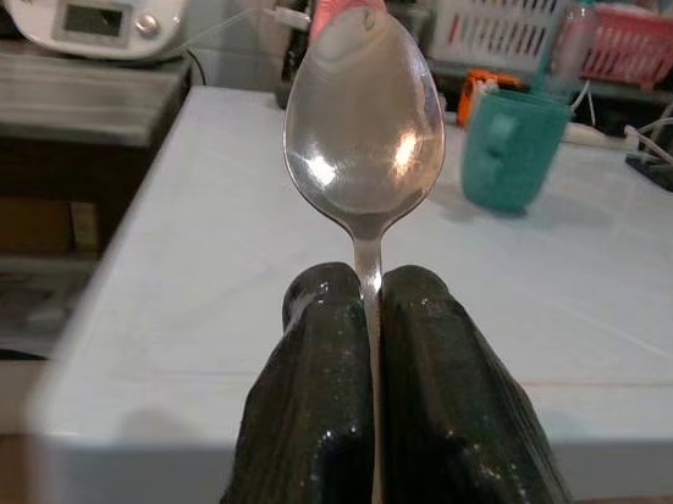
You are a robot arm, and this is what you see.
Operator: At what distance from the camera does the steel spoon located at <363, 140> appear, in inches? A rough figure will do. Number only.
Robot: 5
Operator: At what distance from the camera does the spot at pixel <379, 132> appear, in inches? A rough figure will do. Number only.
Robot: 5
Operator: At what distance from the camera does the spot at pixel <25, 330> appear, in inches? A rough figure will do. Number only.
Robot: 35
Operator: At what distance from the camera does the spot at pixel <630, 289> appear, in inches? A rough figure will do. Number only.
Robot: 14
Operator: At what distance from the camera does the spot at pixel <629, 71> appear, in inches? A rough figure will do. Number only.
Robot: 37
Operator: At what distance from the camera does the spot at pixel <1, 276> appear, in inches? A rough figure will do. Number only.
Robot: 40
